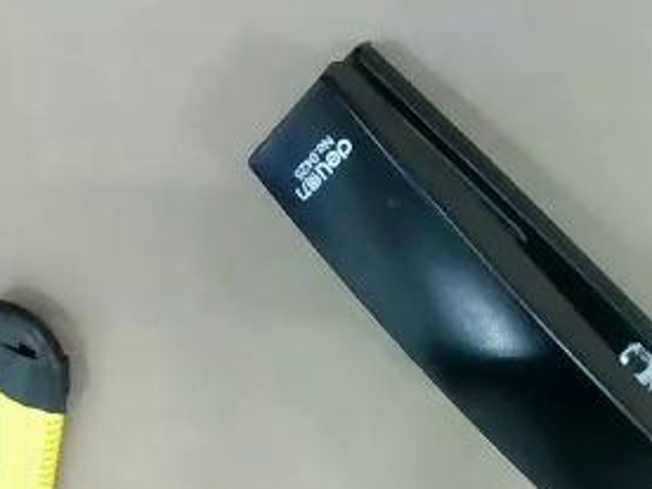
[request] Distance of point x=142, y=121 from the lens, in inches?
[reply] About 8.8 inches.
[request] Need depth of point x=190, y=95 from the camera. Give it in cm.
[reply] The camera is 21.7 centimeters from point x=190, y=95.
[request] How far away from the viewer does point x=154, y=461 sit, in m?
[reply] 0.262 meters or so.
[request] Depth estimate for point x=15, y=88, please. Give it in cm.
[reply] I'd estimate 23.0 centimeters.
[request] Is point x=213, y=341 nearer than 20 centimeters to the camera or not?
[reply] No
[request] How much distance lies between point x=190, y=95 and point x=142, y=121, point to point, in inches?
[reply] My estimate is 0.6 inches.
